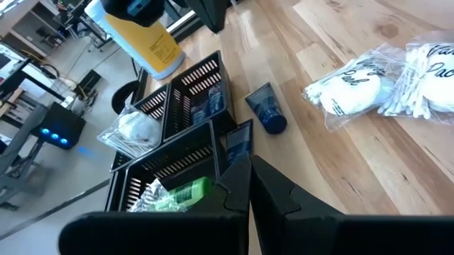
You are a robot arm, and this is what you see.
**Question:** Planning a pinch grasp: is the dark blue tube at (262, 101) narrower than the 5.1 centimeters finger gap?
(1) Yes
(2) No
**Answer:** (1)

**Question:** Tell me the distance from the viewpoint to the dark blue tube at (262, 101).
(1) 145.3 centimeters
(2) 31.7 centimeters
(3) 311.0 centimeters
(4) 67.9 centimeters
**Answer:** (2)

